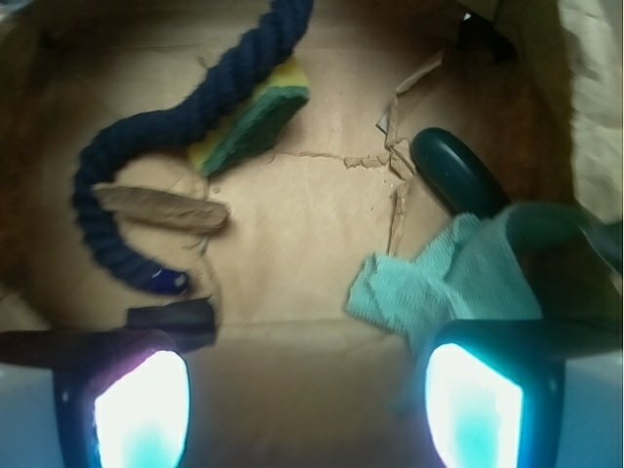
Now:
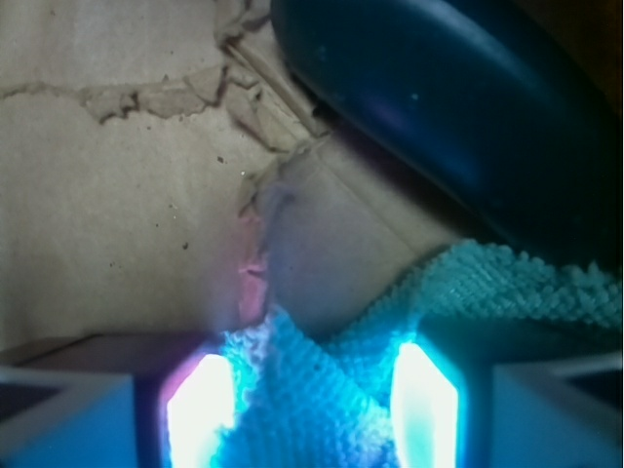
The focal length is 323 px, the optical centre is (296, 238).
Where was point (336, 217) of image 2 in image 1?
[421, 203]
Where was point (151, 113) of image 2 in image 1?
[363, 166]
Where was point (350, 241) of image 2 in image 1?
[426, 211]
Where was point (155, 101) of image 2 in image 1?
[366, 163]
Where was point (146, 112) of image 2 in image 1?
[362, 166]
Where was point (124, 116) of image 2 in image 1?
[355, 166]
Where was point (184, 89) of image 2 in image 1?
[376, 159]
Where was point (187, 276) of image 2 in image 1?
[371, 219]
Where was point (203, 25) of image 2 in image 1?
[381, 140]
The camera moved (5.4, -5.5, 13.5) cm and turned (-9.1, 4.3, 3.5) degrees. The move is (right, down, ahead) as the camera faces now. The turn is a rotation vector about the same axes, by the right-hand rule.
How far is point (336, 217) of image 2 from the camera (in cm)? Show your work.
Match in image 1: (421, 203)
Lens distortion: small
Without the rotation = (421, 203) rotated by (9.1, -4.3, -3.5) degrees = (393, 144)
Parallax in y = 144 - 217 = -73 px
Pixels from centre = 144 - 238 = -94 px
Depth = (focal length × move down - pixels from centre × move ahead) / parallax = (323 × (-5.5) - (-94) × 13.5) / (-73) = (-1776.5 - (-1269)) / (-73) = -507.5 / (-73) = 7.0 cm
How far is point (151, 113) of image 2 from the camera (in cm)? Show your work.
Match in image 1: (363, 166)
Lens distortion: small
Without the rotation = (363, 166) rotated by (9.1, -4.3, -3.5) degrees = (334, 108)
Parallax in x = 334 - 151 = 183 px
Pixels from centre = 334 - 296 = 38 px
Depth = (focal length × move right - pixels from centre × move ahead) / parallax = (323 × 5.4 - 38 × 13.5) / 183 = (1744.2 - 513) / 183 = 1231.2 / 183 = 6.7 cm
